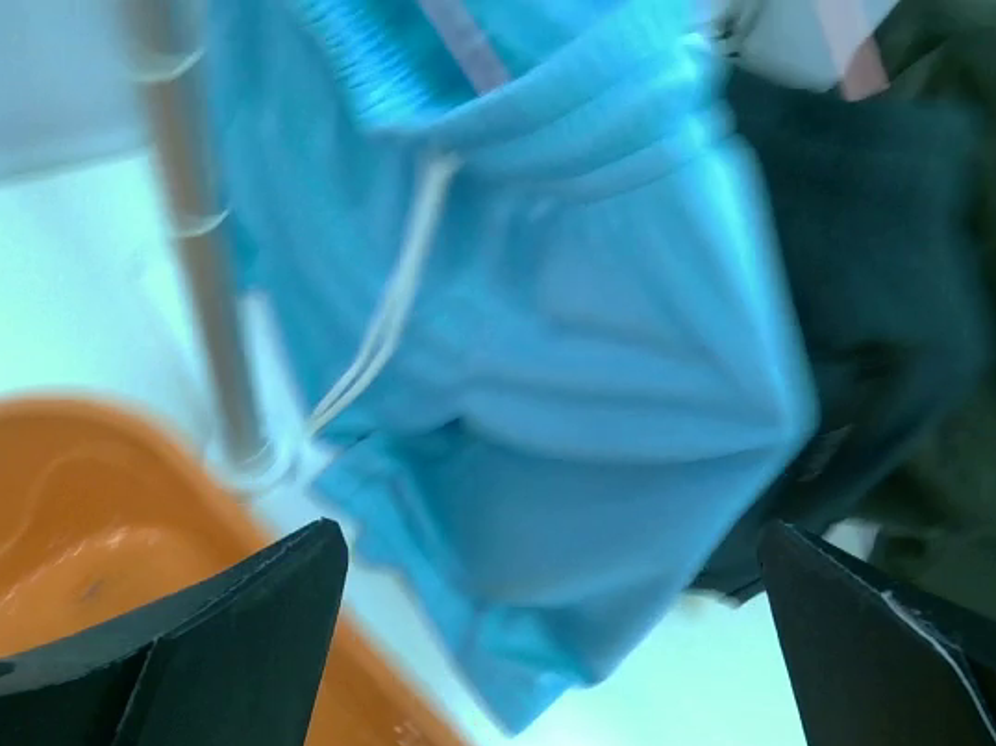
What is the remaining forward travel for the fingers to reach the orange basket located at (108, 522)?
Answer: The orange basket located at (108, 522) is 16.0 cm ahead.
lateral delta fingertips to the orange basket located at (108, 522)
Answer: Best guess: 27.2 cm to the left.
